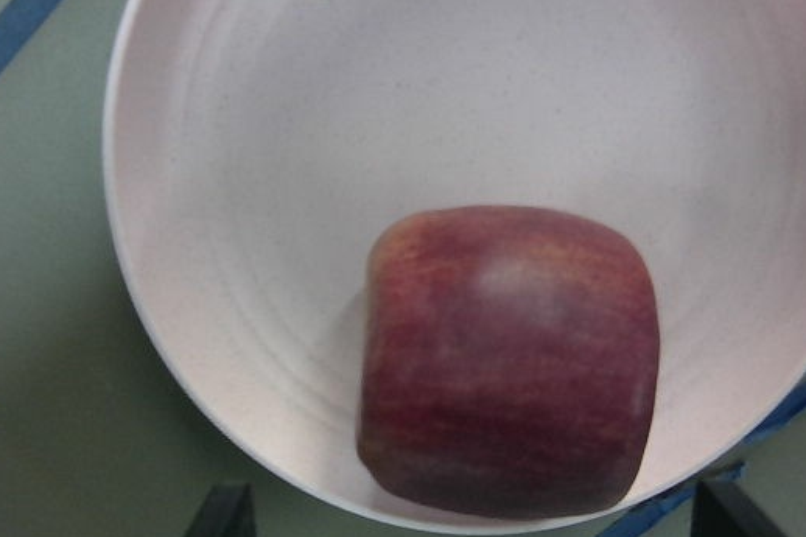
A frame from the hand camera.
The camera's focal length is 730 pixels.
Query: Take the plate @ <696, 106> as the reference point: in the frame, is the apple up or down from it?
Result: Down
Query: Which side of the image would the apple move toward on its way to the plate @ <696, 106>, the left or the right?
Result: Right
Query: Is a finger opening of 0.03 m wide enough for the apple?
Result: No
